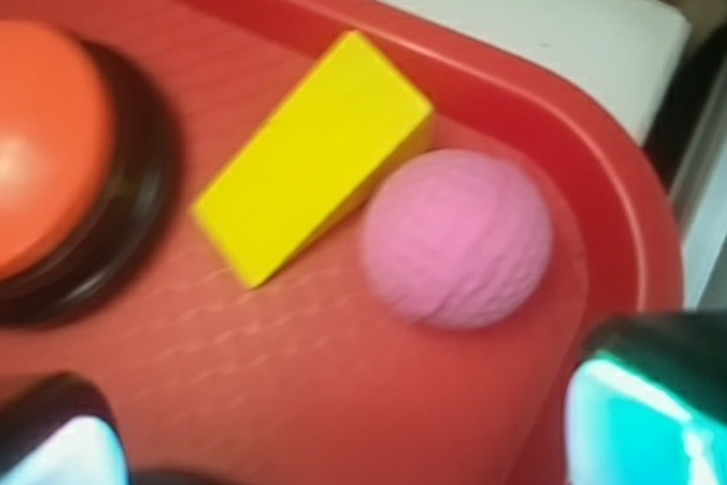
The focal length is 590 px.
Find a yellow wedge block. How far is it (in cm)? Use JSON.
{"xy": [351, 120], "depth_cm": 14.2}
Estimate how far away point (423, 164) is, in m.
0.125
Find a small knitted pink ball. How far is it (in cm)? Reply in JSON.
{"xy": [458, 225], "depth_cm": 11.6}
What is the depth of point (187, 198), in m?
0.162
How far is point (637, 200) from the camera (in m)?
0.132
